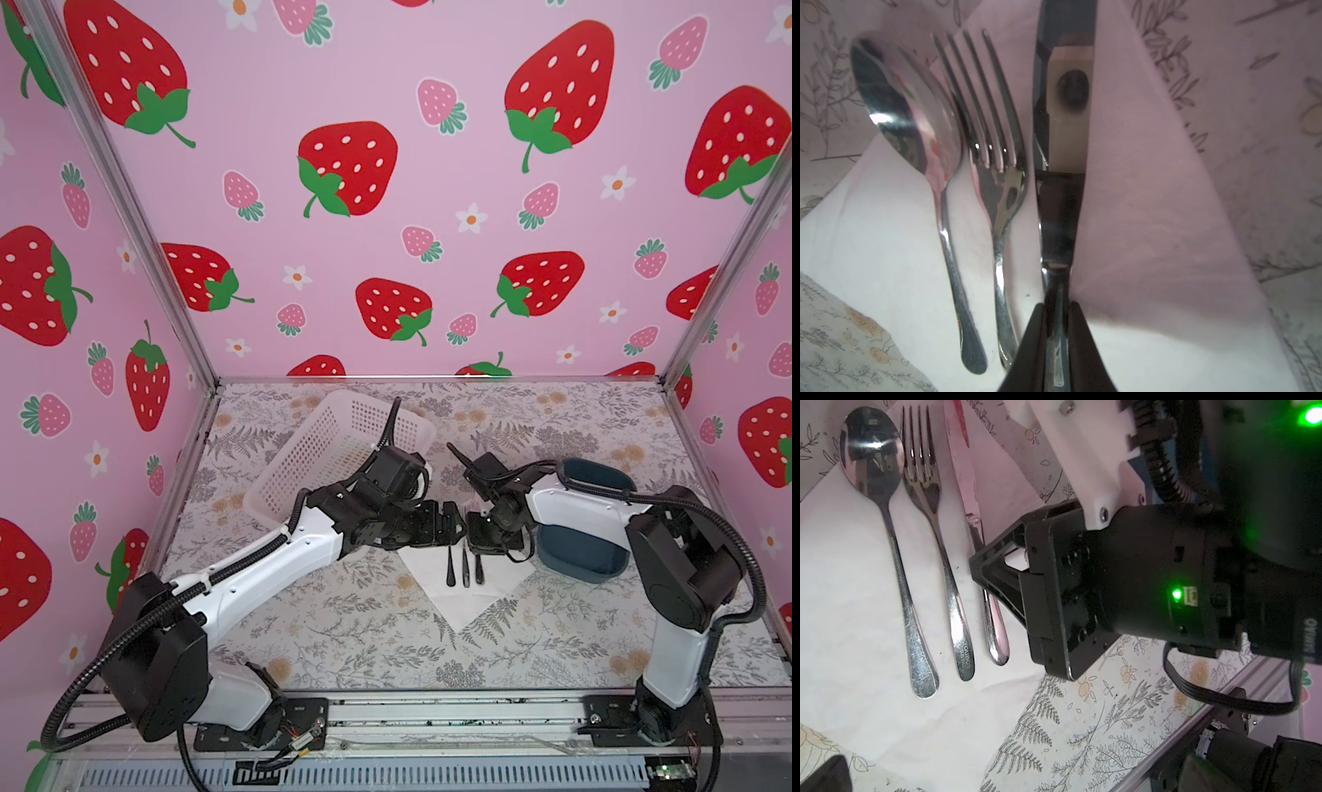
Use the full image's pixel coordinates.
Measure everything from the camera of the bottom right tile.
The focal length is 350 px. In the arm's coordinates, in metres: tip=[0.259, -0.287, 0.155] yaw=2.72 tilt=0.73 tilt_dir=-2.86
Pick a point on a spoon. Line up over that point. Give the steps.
Spoon: pixel (891, 546)
Going straight down, the gripper lands at: (877, 659)
Offset right in the picture ≈ 0.008 m
Offset up in the picture ≈ 0.064 m
Picture right, in the arm's axes = (cos(yaw), sin(yaw)) = (cos(2.72), sin(2.72)) = (-0.912, 0.409)
Picture up, in the arm's axes = (-sin(yaw), cos(yaw)) = (-0.409, -0.912)
Move = offset right × picture right + offset up × picture up = 0.008 × (-0.912, 0.409) + 0.064 × (-0.409, -0.912) = (-0.033, -0.055) m
New position = tip + move = (0.259, -0.287) + (-0.033, -0.055) = (0.226, -0.342) m
Distance to move = √((-0.033)² + (-0.055)²) = 0.064 m
Lined up to begin with (within 0.02 m)? 0.064 ≥ 0.02, so no
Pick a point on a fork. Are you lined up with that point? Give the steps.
Fork: pixel (934, 536)
Going straight down, the gripper lands at: (877, 659)
Offset right in the picture ≈ 0.035 m
Offset up in the picture ≈ 0.071 m
Picture right, in the arm's axes = (cos(yaw), sin(yaw)) = (cos(2.72), sin(2.72)) = (-0.912, 0.409)
Picture up, in the arm's axes = (-sin(yaw), cos(yaw)) = (-0.409, -0.912)
Move = offset right × picture right + offset up × picture up = 0.035 × (-0.912, 0.409) + 0.071 × (-0.409, -0.912) = (-0.061, -0.050) m
New position = tip + move = (0.259, -0.287) + (-0.061, -0.050) = (0.198, -0.337) m
Distance to move = √((-0.061)² + (-0.050)²) = 0.079 m
Lined up (within 0.02 m)? 0.079 ≥ 0.02, so no
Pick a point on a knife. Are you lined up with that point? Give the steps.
Knife: pixel (965, 475)
Going straight down, the gripper lands at: (877, 659)
Offset right in the picture ≈ 0.056 m
Offset up in the picture ≈ 0.110 m
Picture right, in the arm's axes = (cos(yaw), sin(yaw)) = (cos(2.72), sin(2.72)) = (-0.912, 0.409)
Picture up, in the arm's axes = (-sin(yaw), cos(yaw)) = (-0.409, -0.912)
Move = offset right × picture right + offset up × picture up = 0.056 × (-0.912, 0.409) + 0.110 × (-0.409, -0.912) = (-0.096, -0.077) m
New position = tip + move = (0.259, -0.287) + (-0.096, -0.077) = (0.163, -0.364) m
Distance to move = √((-0.096)² + (-0.077)²) = 0.123 m
Lined up (within 0.02 m)? 0.123 ≥ 0.02, so no
